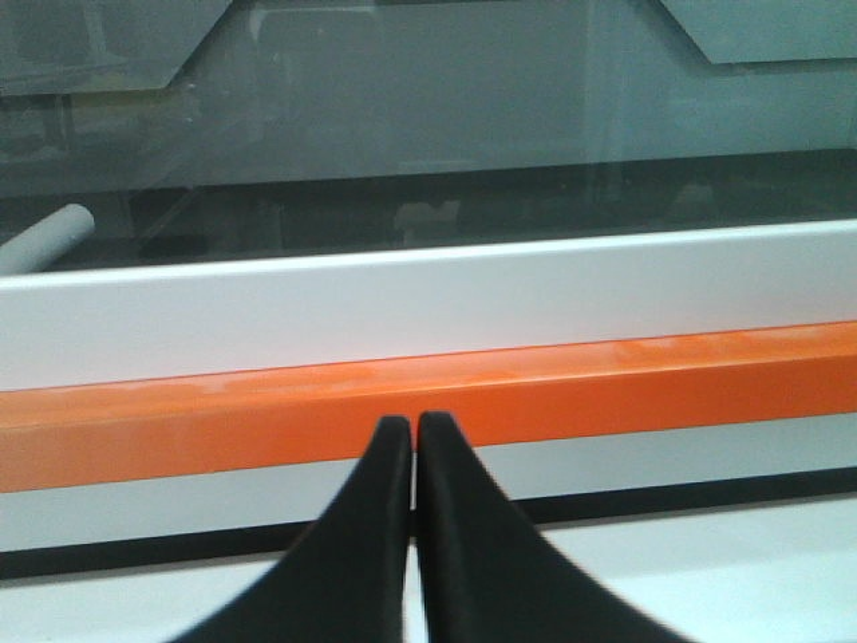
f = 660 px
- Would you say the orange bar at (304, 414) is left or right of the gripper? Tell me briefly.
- Horizontally, the orange bar at (304, 414) is offset from the gripper to the left.
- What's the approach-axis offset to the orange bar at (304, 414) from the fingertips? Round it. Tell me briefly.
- Looking down the gripper's axis, the fingertips are behind the orange bar at (304, 414) by 8cm.
